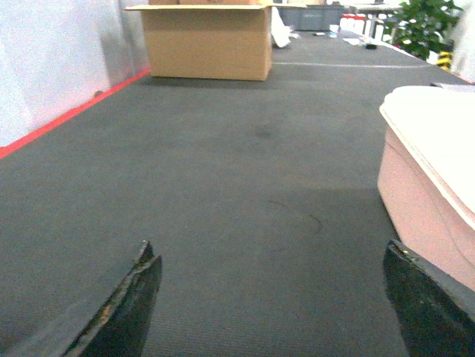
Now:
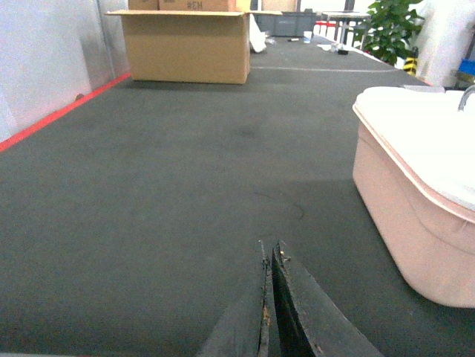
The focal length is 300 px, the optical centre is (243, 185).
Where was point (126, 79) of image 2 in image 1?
[145, 76]
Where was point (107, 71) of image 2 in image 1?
[126, 68]
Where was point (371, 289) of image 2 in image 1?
[395, 321]
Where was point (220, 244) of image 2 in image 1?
[227, 258]
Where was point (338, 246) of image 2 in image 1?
[358, 266]
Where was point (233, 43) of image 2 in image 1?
[254, 38]
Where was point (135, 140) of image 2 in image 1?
[148, 139]
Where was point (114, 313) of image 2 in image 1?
hidden
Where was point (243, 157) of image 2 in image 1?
[258, 160]
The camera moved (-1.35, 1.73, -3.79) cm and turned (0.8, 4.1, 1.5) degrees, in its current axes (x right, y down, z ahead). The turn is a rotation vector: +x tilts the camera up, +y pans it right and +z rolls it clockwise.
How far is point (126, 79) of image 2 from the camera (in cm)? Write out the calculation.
In image 1: (145, 76)
Lens distortion: small
Without the rotation = (145, 76) rotated by (-0.8, -4.1, -1.5) degrees = (118, 81)
Shift in x = 118 - 126 = -8 px, too small to triangulate
Depth by eye: about 122.9 cm
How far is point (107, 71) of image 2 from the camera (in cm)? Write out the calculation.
In image 1: (126, 68)
Lens distortion: small
Without the rotation = (126, 68) rotated by (-0.8, -4.1, -1.5) degrees = (98, 73)
Shift in x = 98 - 107 = -9 px, too small to triangulate
Depth by eye: about 119.1 cm
